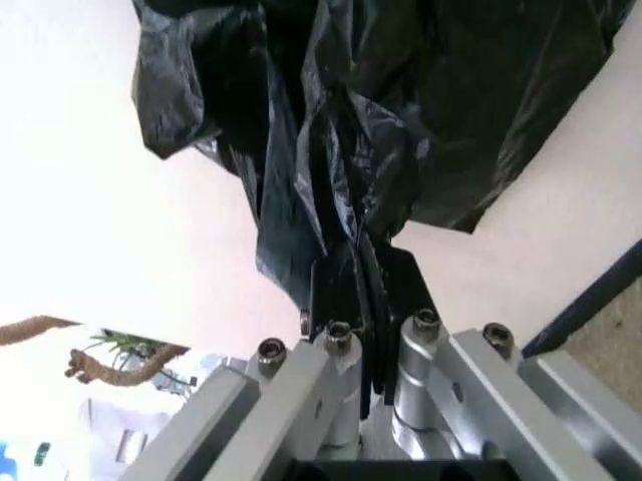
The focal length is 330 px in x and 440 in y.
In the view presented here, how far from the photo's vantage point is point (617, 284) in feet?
1.718

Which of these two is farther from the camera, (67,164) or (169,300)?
(169,300)

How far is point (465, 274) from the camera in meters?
0.523

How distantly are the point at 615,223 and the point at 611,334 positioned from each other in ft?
0.539

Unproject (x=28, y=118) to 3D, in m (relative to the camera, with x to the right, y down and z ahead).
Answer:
(-0.333, -0.106, 0.374)

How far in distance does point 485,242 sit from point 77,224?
23.42 inches

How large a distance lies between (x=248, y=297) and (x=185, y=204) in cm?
16.5

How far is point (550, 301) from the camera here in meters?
0.563

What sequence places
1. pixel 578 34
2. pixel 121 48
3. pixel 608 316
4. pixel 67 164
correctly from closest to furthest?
pixel 578 34 → pixel 121 48 → pixel 67 164 → pixel 608 316

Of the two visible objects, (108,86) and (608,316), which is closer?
(108,86)

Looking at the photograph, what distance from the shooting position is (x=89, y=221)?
0.460 metres

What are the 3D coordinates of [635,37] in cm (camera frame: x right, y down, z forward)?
(32.5, -15.5, 32.7)

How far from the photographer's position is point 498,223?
0.464 metres

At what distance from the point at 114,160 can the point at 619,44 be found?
57.4 cm

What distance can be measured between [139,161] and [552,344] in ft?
2.416

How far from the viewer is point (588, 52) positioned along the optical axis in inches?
10.27

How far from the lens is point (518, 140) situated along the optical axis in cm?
31.0

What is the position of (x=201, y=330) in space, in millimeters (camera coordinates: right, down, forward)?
(-214, 124, 604)

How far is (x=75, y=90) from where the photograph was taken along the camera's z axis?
0.357 m

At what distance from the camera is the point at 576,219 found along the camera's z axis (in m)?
0.461

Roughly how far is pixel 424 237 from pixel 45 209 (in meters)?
0.536

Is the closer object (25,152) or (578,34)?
(578,34)

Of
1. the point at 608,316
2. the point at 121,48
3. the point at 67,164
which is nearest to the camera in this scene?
the point at 121,48
